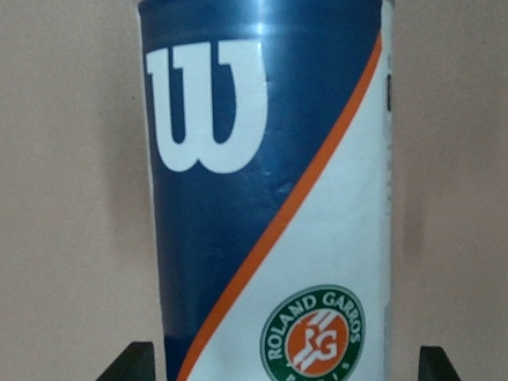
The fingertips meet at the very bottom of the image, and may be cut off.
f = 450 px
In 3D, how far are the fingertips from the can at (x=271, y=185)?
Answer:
8.8 centimetres
